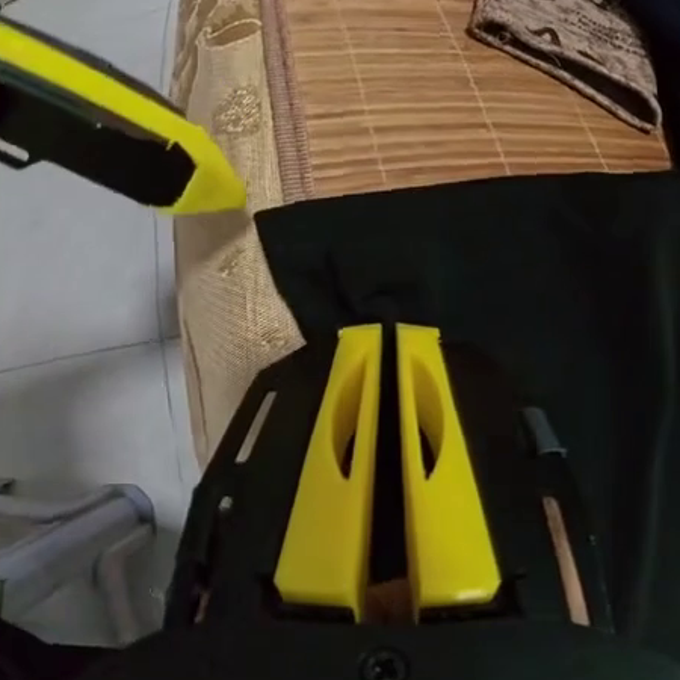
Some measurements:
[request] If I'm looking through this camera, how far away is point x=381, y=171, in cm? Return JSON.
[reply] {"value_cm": 17.5}
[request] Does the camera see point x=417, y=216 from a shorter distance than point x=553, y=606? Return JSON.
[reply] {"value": false}
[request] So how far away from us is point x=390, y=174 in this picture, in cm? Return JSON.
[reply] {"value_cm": 17.6}
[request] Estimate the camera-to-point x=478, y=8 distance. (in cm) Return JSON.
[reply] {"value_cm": 19.3}
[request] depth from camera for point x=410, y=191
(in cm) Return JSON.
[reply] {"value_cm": 17.1}
